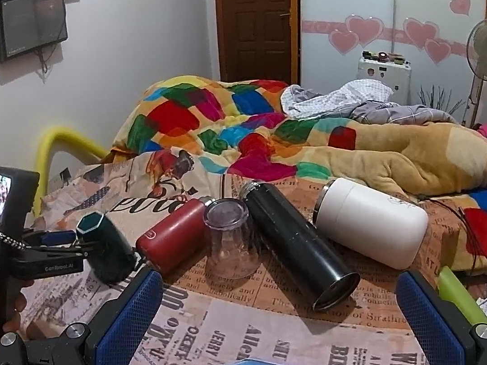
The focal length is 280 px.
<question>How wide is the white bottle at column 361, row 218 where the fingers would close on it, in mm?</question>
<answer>78 mm</answer>
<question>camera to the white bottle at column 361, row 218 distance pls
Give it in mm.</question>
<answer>318 mm</answer>
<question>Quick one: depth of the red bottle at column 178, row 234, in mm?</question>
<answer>335 mm</answer>
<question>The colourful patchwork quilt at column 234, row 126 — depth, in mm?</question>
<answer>954 mm</answer>
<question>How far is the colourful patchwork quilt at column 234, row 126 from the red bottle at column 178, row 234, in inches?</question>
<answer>26.9 in</answer>
